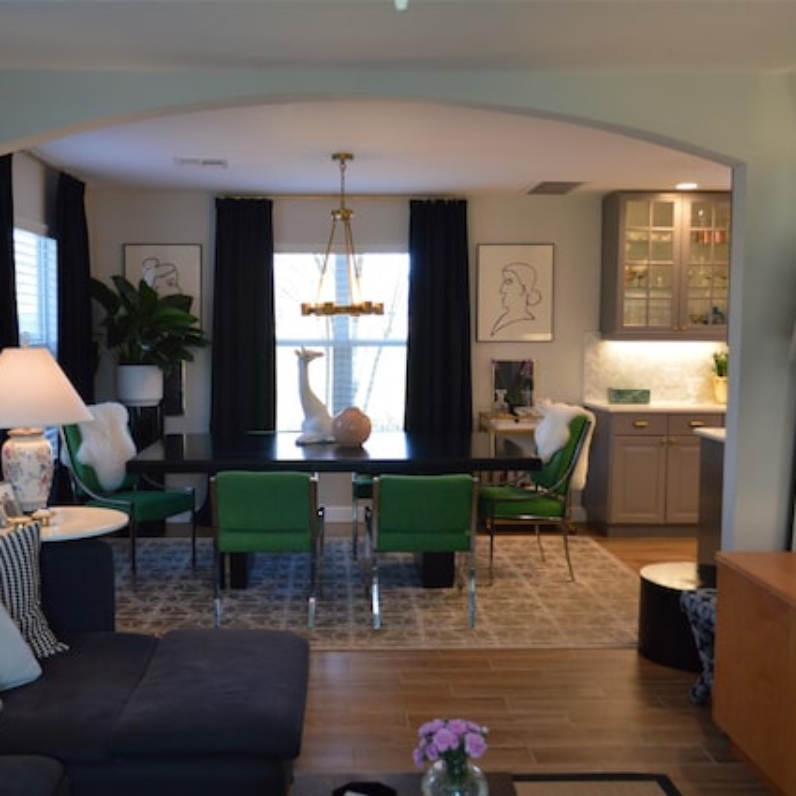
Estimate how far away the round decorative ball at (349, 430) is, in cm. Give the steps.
Edge pixels: (352, 406), (352, 448)
Physical size ≈ 24.2 cm
Apparent size = 448 - 406 = 42 px
Focal length ≈ 880 px
Distance from the camera = focal length × physical size / apparent size = 880 × 24.2 / 42 = 507.0 cm
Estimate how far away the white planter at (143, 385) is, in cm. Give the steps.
Edge pixels: (116, 386), (163, 385)
Physical size ≈ 33.7 cm
Apparent size = √((163 - 116)² + (386 - 385)²) = 47 px
Distance from the camera = focal length × physical size / apparent size = 880 × 33.7 / 47 = 631.0 cm
